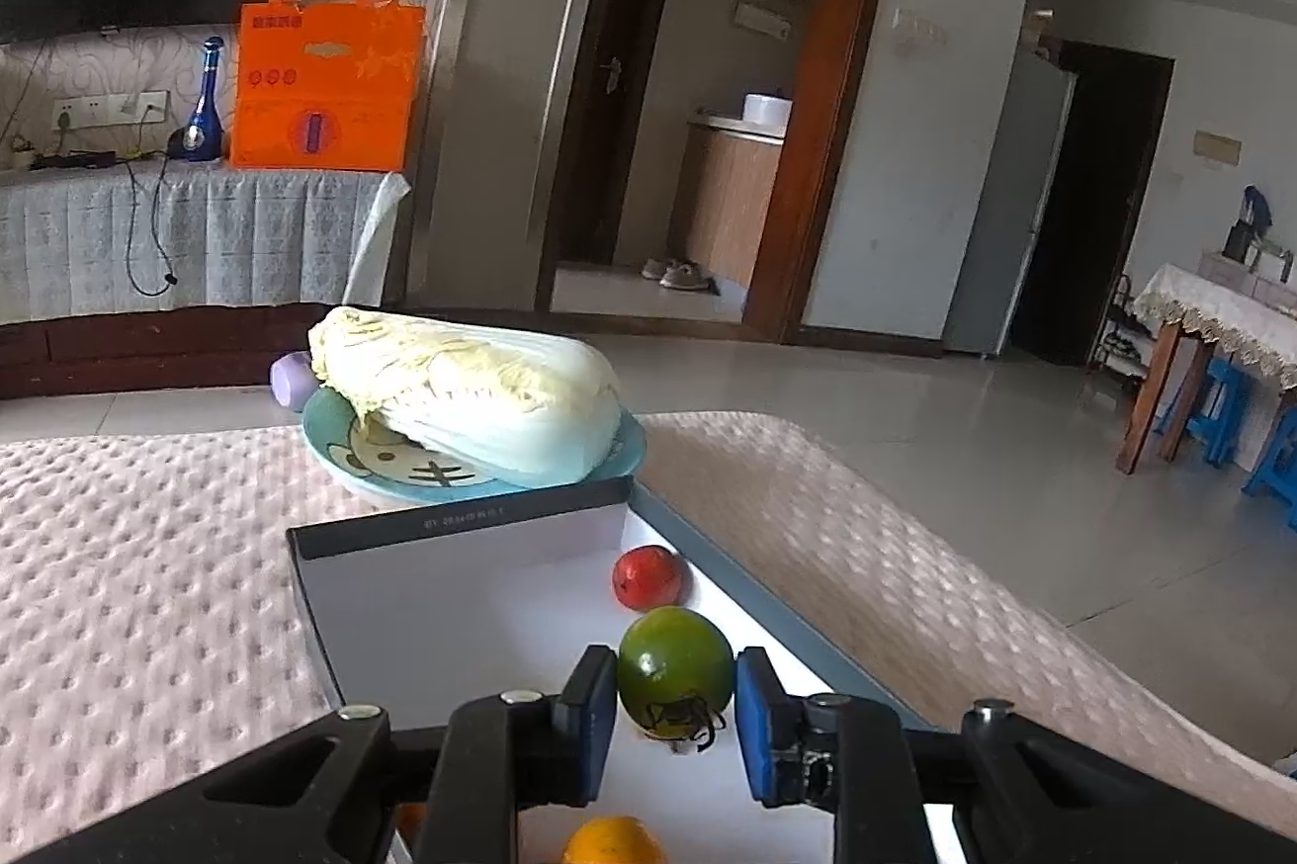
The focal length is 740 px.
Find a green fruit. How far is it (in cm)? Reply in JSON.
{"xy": [677, 673], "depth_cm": 14.5}
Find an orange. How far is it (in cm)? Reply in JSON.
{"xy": [613, 843], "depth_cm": 19.3}
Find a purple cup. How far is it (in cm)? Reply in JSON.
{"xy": [292, 382], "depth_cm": 143.4}
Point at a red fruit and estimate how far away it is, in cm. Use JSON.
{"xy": [648, 576], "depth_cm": 33.3}
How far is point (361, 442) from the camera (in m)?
0.426
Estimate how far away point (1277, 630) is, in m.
1.598
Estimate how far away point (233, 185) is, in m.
1.270
